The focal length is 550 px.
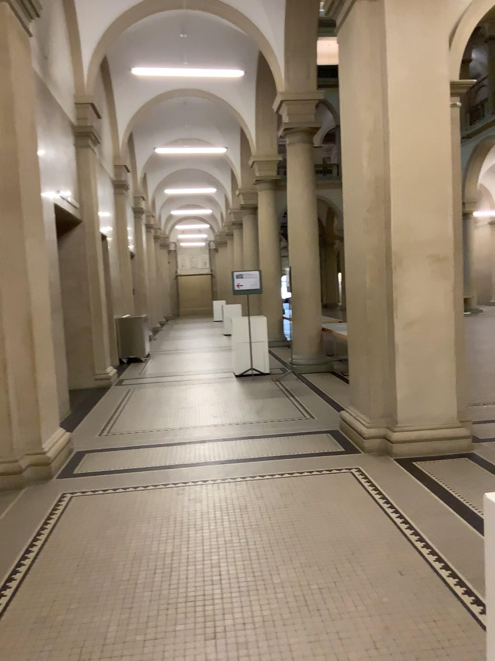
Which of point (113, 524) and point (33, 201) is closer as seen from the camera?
point (113, 524)

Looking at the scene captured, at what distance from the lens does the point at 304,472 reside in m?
4.39

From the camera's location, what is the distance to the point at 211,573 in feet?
9.54

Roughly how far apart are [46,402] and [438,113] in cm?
418

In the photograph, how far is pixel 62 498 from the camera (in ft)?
13.4

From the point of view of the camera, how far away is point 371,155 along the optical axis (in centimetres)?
483

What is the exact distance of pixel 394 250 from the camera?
4.71 metres

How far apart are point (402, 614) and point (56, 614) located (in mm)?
1623

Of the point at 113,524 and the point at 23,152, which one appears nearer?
the point at 113,524

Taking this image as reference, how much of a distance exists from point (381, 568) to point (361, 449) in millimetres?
1970

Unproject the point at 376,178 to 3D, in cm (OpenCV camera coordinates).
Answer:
(113, -132, 482)

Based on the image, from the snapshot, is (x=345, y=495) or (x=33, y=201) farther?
(x=33, y=201)

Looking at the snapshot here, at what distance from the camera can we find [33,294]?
464cm

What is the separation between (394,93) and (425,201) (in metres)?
0.97

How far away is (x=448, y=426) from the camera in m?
4.81

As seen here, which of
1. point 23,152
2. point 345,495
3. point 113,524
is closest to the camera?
point 113,524

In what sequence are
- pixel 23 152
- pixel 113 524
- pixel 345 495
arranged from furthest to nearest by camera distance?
pixel 23 152
pixel 345 495
pixel 113 524

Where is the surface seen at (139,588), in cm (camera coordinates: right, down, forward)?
(-56, 133, 280)

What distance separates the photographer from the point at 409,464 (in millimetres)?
4414

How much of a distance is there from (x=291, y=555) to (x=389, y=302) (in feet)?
8.19

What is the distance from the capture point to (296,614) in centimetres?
253

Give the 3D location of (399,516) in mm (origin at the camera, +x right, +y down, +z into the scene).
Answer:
(960, 1191, 3477)

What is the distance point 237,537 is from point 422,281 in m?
2.68
